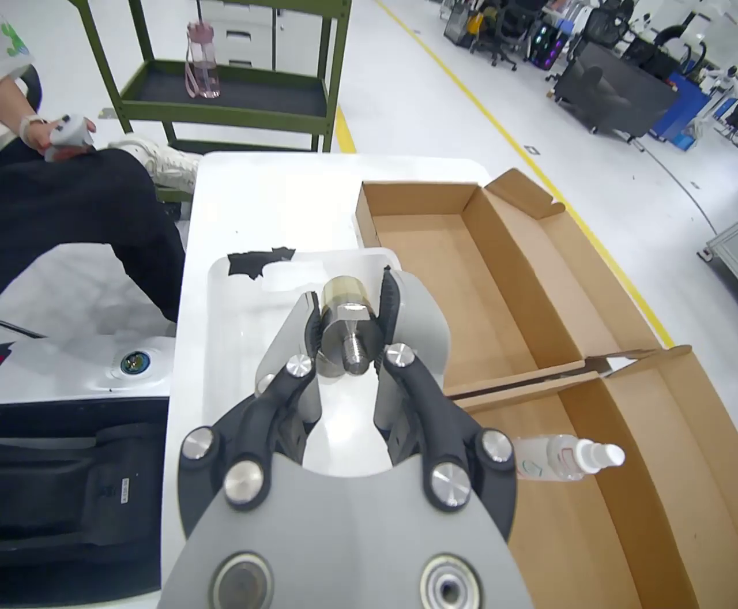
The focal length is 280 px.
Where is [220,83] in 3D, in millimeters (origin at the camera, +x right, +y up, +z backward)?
(-497, 747, -966)

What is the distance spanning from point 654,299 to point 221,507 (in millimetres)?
2143

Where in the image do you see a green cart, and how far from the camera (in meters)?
(231, 97), 0.931 meters

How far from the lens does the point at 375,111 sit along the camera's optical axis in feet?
6.240

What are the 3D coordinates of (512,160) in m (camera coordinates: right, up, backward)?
(1.083, 0.915, -1.881)

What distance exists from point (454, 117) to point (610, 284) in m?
2.107

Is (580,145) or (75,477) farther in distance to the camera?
(580,145)

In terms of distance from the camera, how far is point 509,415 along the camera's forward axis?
32.8 cm

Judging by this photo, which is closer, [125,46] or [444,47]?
[125,46]

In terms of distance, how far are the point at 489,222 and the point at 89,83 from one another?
2344 millimetres

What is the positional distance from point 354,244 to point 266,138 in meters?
1.350

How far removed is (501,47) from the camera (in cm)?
328.0

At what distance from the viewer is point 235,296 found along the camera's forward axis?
12.78 inches

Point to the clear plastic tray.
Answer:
(231, 334)

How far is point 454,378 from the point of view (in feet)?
1.117

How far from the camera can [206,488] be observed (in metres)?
0.061

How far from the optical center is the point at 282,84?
103.0 cm

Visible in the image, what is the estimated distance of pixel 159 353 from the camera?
52.1 centimetres

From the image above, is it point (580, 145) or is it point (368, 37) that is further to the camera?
point (368, 37)
